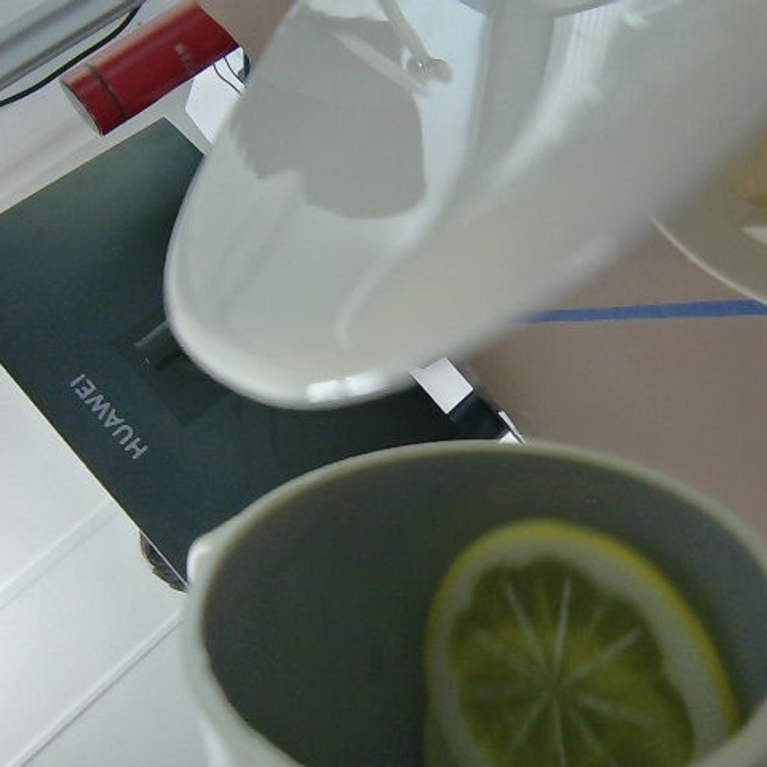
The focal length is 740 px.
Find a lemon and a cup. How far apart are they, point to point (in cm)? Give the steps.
Lemon: pixel (579, 673), depth ≈ 13.9 cm
Cup: pixel (293, 641), depth ≈ 13.9 cm
Gap across the image ≈ 5.4 cm
Depth gap = 13.9 - 13.9 = 0.0 cm
Distance = √(gap across the image² + depth gap²) = √(5.4² + 0.0²) = 5.4 cm
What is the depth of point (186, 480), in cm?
74.0
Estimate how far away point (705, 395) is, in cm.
46.0
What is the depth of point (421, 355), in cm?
21.9
